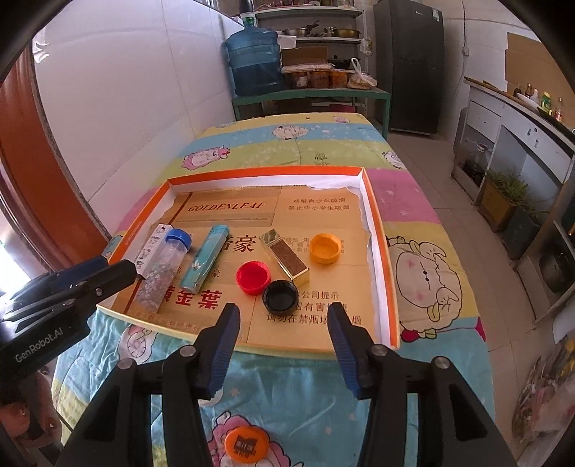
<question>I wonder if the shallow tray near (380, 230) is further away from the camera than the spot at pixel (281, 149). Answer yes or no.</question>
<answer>No</answer>
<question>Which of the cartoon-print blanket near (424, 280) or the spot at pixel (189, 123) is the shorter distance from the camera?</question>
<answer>The cartoon-print blanket near (424, 280)</answer>
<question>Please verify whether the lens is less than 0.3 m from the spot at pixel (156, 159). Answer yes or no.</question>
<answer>No</answer>
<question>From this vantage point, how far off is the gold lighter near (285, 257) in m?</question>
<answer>0.195 m</answer>
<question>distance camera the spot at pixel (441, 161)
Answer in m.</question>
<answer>1.355 m</answer>
